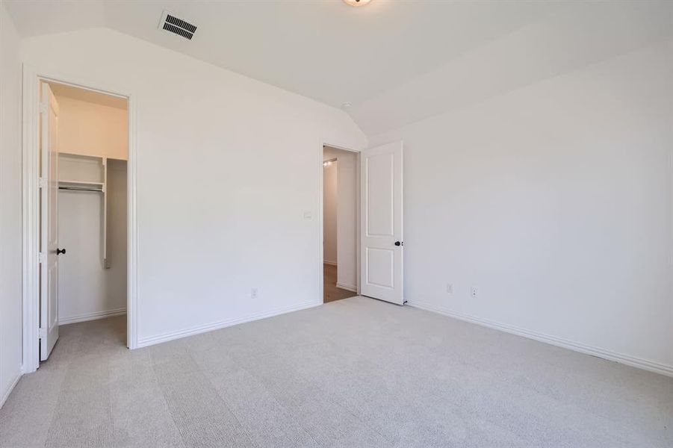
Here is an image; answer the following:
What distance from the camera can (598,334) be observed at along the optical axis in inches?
102

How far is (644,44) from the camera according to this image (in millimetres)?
2336

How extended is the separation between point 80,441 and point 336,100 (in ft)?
13.1

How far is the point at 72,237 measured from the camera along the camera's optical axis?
3.46m

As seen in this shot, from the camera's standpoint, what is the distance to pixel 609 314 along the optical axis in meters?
2.53

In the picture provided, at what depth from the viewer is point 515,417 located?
175 centimetres

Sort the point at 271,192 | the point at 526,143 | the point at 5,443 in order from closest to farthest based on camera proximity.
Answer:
the point at 5,443, the point at 526,143, the point at 271,192

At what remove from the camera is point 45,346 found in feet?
7.84

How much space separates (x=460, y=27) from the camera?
8.22ft

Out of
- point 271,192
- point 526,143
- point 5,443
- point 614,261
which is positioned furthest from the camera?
point 271,192

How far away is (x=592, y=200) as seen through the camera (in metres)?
2.62

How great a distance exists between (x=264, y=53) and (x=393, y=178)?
2231 mm

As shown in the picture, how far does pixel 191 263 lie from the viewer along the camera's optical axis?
302cm

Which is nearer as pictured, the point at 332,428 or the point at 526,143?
the point at 332,428

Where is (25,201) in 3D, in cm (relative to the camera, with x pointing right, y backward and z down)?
(-233, -221, -17)

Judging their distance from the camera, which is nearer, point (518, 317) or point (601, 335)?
point (601, 335)

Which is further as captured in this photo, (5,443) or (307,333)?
(307,333)

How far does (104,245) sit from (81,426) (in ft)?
8.07

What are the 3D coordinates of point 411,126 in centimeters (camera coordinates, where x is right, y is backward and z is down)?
(104, -411, -136)

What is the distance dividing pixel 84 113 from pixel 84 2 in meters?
1.73

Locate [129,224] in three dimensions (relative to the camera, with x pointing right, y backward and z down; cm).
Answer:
(-188, -268, 0)

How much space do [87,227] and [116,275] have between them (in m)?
0.66

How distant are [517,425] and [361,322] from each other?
6.15ft
